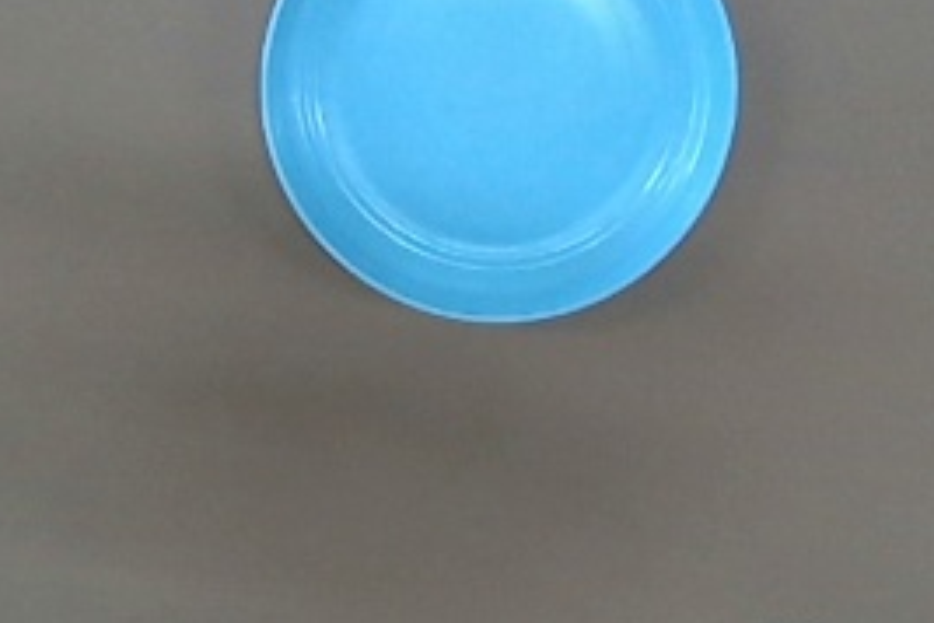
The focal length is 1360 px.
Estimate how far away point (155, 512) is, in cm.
62.4
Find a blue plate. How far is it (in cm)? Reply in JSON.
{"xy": [501, 64], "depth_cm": 57.8}
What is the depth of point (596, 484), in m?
0.618
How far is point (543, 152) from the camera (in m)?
0.583
